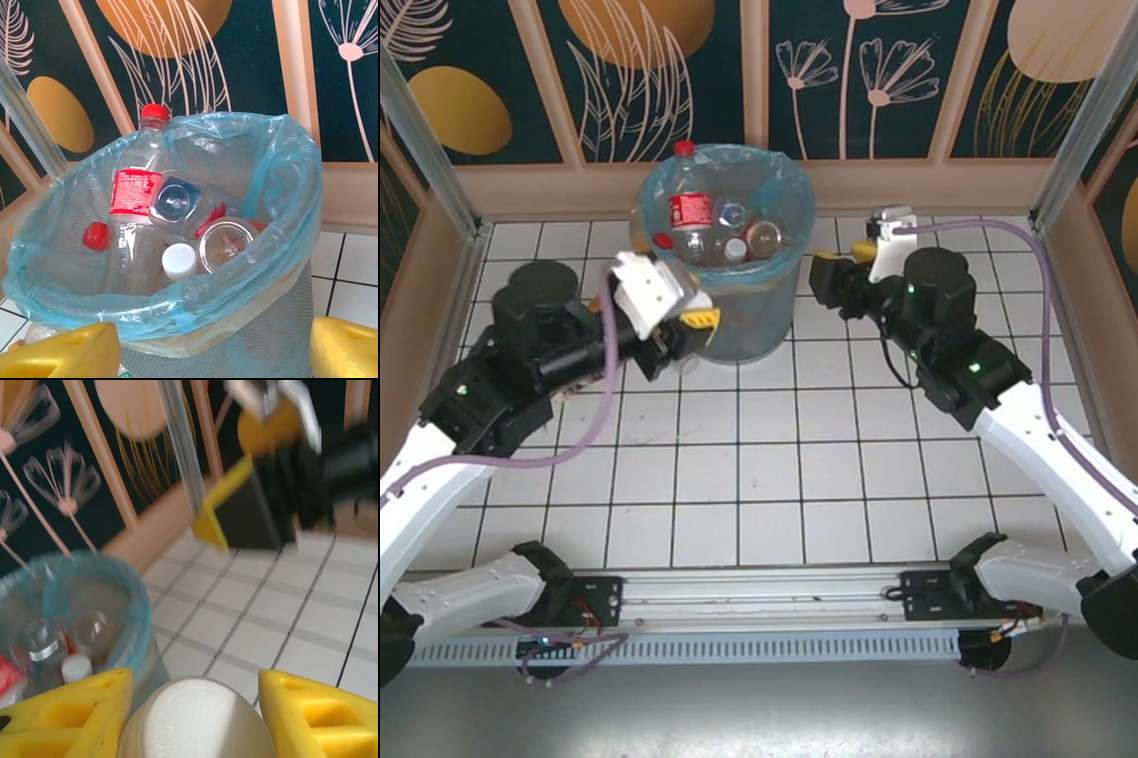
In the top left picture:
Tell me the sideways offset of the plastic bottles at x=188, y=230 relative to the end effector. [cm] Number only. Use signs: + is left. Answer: +1.8
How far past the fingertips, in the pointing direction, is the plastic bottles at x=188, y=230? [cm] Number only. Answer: 19.9
